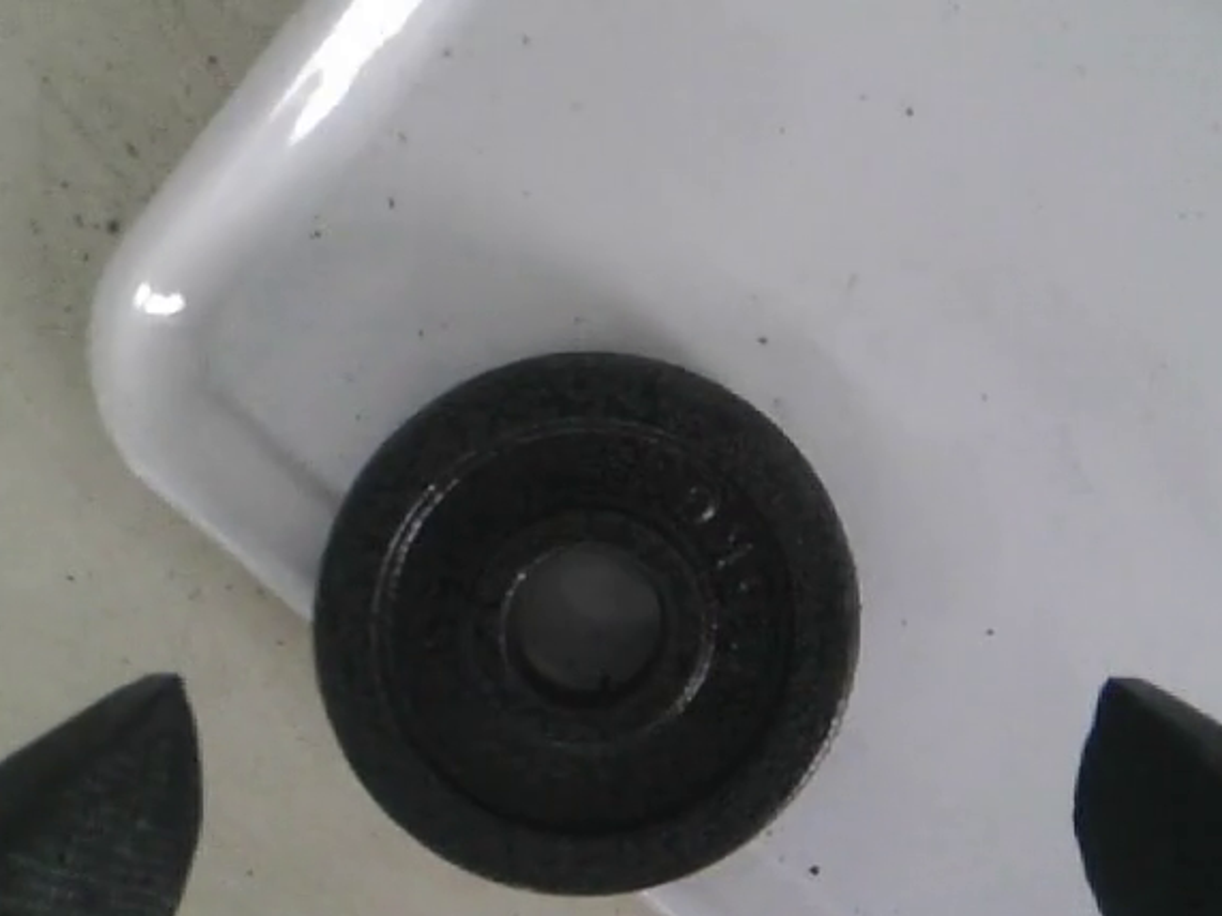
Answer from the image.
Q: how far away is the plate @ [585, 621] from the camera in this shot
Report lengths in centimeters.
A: 19.2 centimeters.
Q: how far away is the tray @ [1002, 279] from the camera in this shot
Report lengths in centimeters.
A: 18.9 centimeters.
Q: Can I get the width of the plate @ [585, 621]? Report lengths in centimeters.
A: Close to 9.2 centimeters.
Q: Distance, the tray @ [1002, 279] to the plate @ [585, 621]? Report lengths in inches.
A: My estimate is 3.8 inches.
